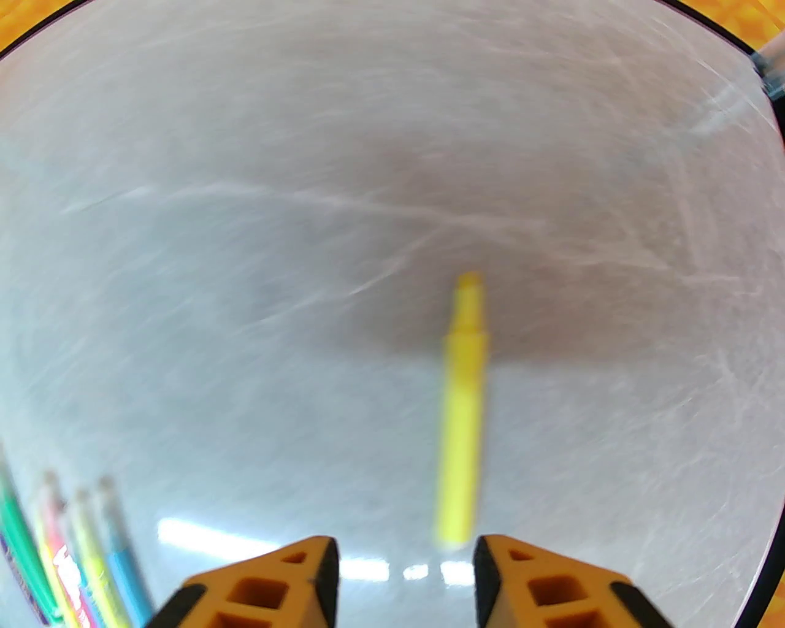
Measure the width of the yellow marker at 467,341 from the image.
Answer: 0.7 in
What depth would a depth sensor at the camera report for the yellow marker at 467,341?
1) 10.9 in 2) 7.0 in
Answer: 2
